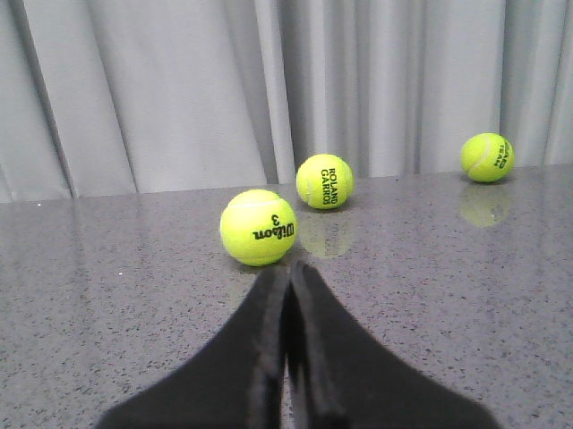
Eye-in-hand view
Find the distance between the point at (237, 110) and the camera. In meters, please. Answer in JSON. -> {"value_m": 0.638}
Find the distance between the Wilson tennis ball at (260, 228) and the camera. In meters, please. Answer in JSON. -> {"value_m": 0.362}
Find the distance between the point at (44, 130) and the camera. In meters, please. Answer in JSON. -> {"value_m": 0.638}
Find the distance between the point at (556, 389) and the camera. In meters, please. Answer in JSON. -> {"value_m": 0.229}
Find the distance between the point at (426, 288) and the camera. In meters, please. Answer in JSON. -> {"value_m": 0.337}
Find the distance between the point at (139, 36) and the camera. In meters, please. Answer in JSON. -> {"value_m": 0.602}
